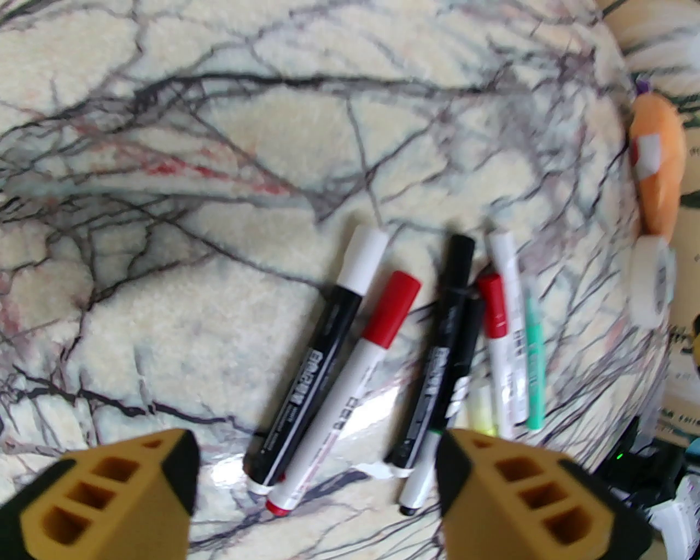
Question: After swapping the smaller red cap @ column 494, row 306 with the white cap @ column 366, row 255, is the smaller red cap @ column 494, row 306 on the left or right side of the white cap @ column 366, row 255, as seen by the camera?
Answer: left

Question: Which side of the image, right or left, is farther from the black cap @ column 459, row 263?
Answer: left

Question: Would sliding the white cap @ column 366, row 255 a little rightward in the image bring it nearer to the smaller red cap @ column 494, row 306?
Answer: yes

